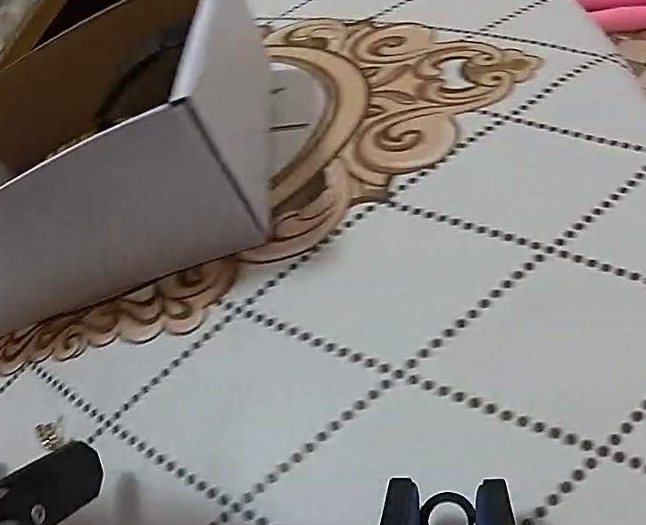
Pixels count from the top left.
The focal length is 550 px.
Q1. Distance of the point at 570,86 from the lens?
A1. 21.0 centimetres.

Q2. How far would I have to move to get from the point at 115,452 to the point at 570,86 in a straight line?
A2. 22.8 centimetres.

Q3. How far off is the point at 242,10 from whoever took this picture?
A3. 22.8 centimetres.

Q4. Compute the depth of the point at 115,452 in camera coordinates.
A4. 17.6 centimetres.

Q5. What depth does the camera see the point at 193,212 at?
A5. 18.6 centimetres.

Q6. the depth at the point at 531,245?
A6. 17.1 centimetres.

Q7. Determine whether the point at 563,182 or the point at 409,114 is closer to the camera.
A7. The point at 563,182.

